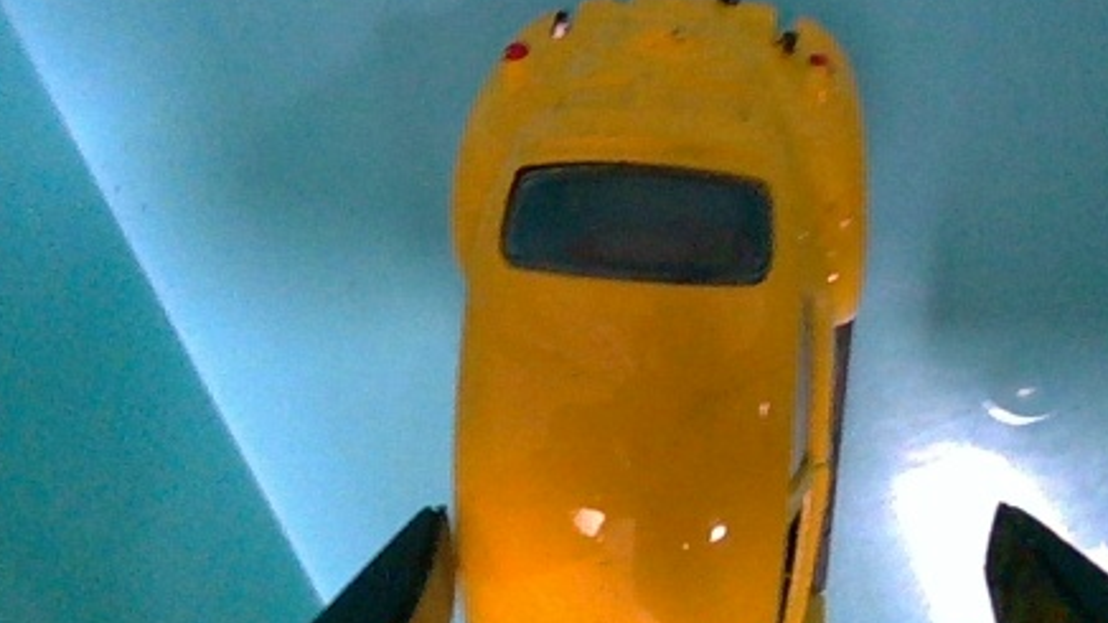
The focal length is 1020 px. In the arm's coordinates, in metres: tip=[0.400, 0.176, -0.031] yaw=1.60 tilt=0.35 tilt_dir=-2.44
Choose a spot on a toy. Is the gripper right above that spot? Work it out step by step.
Toy: pixel (651, 443)
Where the gripper would land: (700, 515)
Error right in the image ≈ -0.004 m
Error up in the image ≈ 0.011 m
Image right, in the arm's axes = (cos(yaw), sin(yaw)) = (cos(1.60), sin(1.60)) = (-0.029, 1.000)
Image up, in the arm's axes = (-sin(yaw), cos(yaw)) = (-1.000, -0.029)
Move = error right · image right + error up · image up = -0.004 · (-0.029, 1.000) + 0.011 · (-1.000, -0.029) = (-0.011, -0.004) m
Goal = tip + move = (0.400, 0.176) + (-0.011, -0.004) = (0.389, 0.172) m
Distance to move = √((-0.011)² + (-0.004)²) = 0.012 m
Lined up (within 0.02 m)? 0.012 < 0.02, so yes
